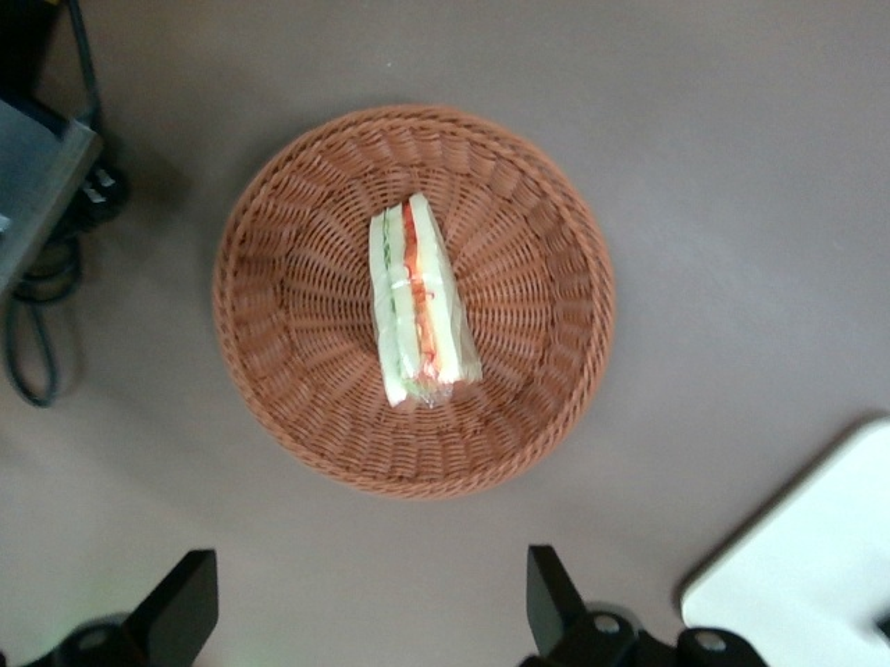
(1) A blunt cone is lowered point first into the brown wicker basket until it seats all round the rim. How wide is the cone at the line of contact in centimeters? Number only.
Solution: 27.6
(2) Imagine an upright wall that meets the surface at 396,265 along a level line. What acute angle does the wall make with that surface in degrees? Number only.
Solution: 40
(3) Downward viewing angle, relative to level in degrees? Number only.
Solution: 74
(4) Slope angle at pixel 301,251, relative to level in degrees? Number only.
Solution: 3
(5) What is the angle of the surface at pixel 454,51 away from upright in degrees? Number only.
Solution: 90
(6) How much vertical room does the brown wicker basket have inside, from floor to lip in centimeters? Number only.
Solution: 4.1
